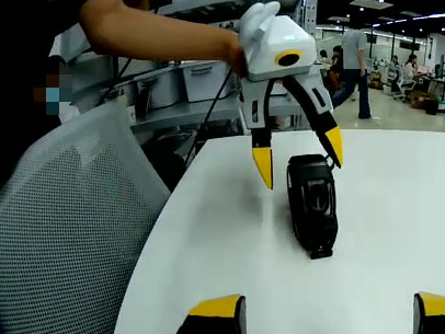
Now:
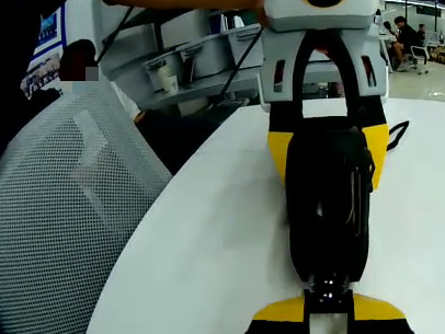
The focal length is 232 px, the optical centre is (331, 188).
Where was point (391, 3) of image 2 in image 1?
[329, 31]
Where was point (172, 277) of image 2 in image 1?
[199, 254]
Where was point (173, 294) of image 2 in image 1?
[204, 263]
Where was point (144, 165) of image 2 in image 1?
[149, 183]
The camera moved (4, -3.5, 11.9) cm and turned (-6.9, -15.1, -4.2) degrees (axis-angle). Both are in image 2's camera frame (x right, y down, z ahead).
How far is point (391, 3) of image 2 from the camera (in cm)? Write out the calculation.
In image 1: (329, 31)
Lens distortion: too large to triangulate
Depth: about 421.6 cm
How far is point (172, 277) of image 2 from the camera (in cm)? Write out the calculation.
In image 1: (199, 254)
Lens distortion: too large to triangulate
Depth: about 14.5 cm
